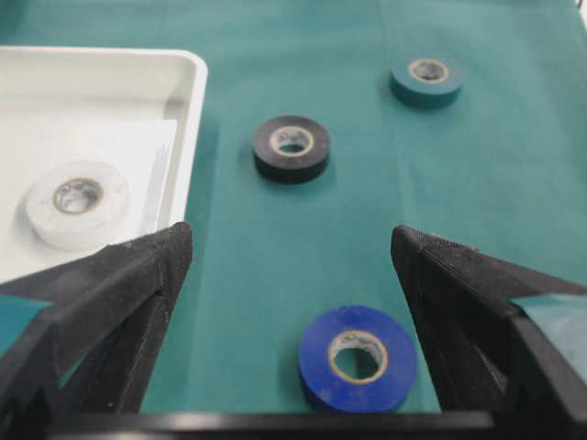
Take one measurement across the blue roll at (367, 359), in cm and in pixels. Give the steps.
True size ≈ 7.4 cm
Opposite edges: (298, 359), (415, 359)
Size in pixels = 415 - 298 = 117 px
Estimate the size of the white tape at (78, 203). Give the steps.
True size ≈ 7.5 cm
Opposite edges: (26, 206), (127, 206)
Size in pixels = 127 - 26 = 101 px
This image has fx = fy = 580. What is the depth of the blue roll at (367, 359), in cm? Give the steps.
Depth = focal length * true size / size in pixels = 580 * 7.4 / 117 = 36.7 cm
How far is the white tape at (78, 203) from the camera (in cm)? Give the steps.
Depth = focal length * true size / size in pixels = 580 * 7.5 / 101 = 43.1 cm
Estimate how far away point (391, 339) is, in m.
0.378
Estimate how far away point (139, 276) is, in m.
0.123
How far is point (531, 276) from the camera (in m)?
0.115
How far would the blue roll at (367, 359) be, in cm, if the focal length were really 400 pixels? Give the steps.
Depth = focal length * true size / size in pixels = 400 * 7.4 / 117 = 25.3 cm
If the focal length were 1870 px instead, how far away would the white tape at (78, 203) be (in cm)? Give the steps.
Depth = focal length * true size / size in pixels = 1870 * 7.5 / 101 = 138.9 cm
